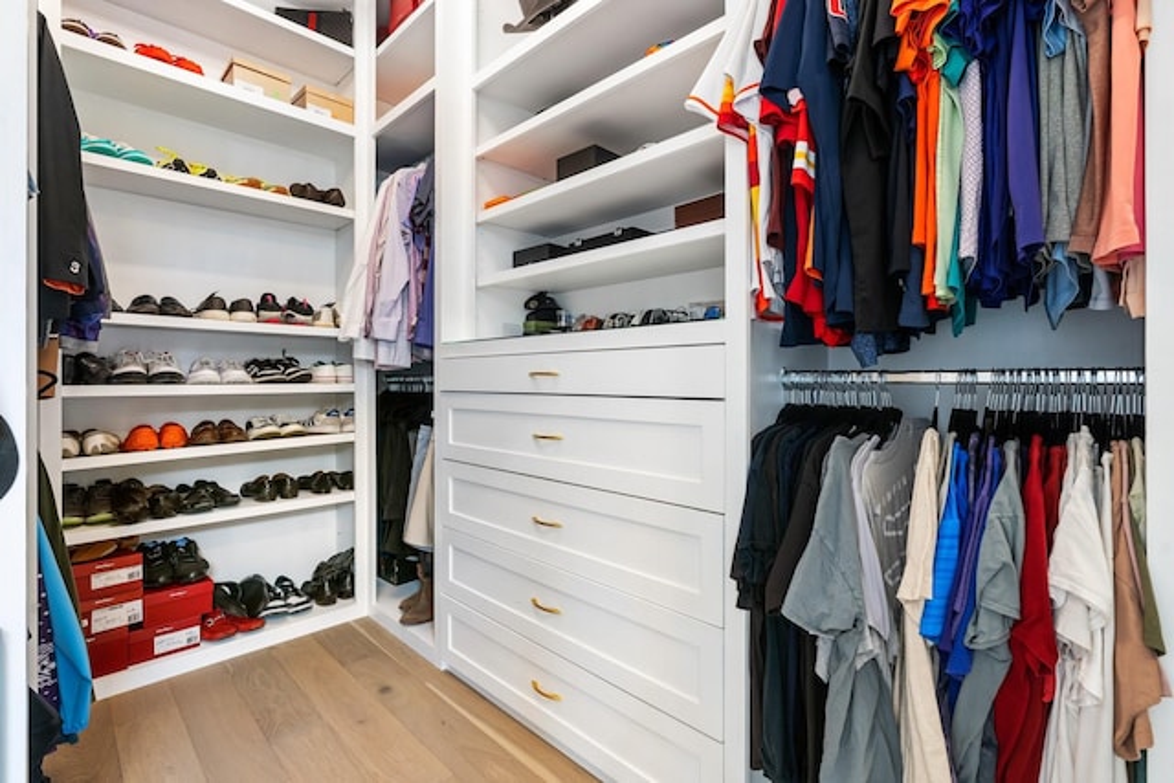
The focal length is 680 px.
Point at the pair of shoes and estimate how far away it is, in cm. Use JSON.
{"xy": [145, 367], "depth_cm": 221.7}
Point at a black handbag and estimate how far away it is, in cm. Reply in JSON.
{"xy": [323, 22], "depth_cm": 260.1}
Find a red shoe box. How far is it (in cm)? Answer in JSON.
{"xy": [109, 574], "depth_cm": 212.9}
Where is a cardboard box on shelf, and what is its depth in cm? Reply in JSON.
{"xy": [257, 79], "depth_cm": 241.6}
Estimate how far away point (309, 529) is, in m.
2.802
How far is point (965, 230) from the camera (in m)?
1.234
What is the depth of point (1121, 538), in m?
1.170
